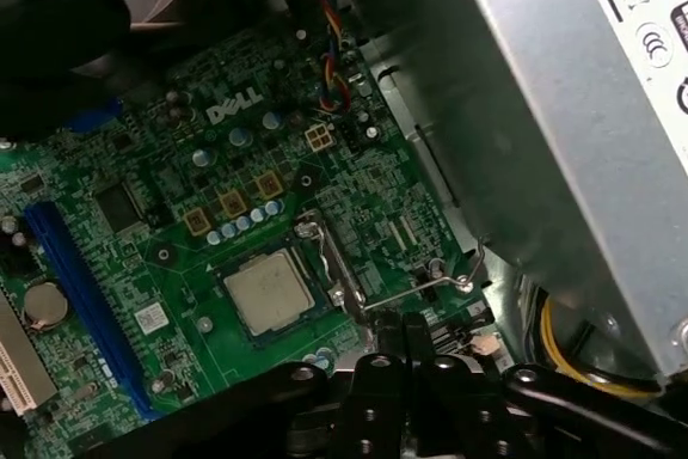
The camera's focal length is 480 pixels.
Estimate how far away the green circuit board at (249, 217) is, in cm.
22.6
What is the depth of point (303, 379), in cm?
10.3
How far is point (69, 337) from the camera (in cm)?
22.1
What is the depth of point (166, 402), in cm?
22.2
